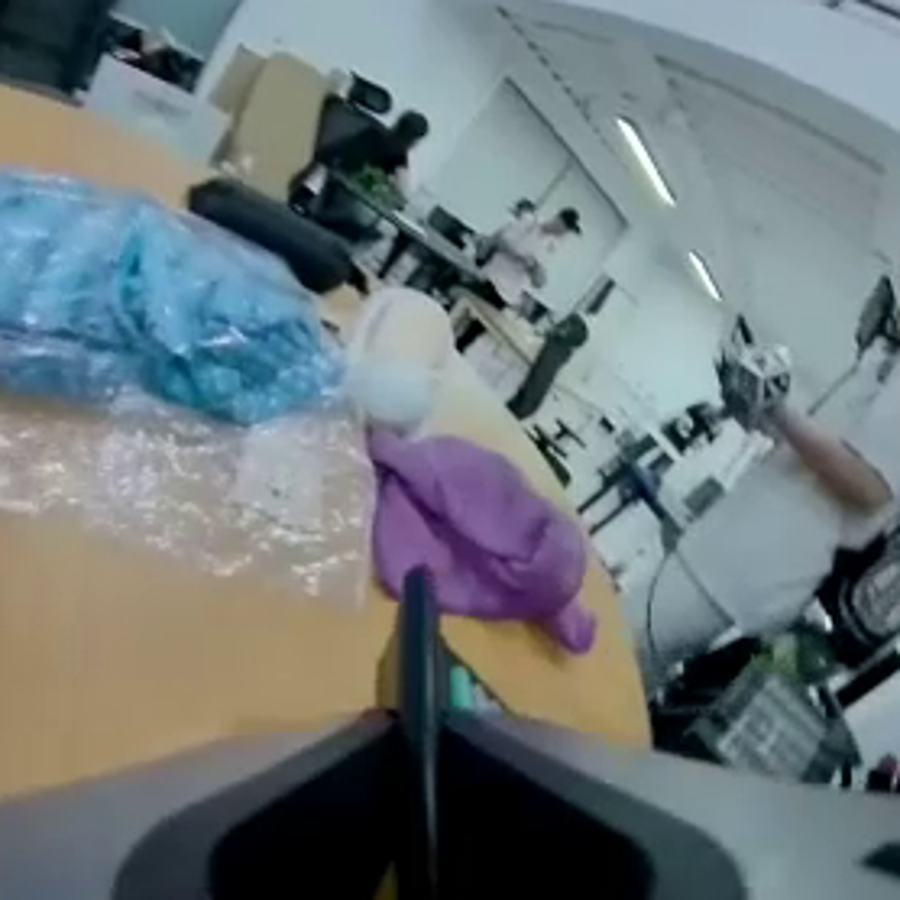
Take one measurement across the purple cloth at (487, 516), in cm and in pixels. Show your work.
Real span ≈ 9.7 cm
Endpoints: (457, 614), (506, 459)
Span in pixels = √((506 - 457)² + (614 - 459)²) = 163 px
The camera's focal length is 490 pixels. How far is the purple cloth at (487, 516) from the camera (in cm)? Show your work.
Depth = focal length × real span / span in pixels = 490 × 9.7 / 163 = 29.2 cm
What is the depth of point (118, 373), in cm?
19.8
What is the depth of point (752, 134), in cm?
241.2
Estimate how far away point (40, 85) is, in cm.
244.3
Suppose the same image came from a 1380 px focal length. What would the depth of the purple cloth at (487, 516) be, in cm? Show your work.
Depth = focal length × real span / span in pixels = 1380 × 9.7 / 163 = 82.1 cm
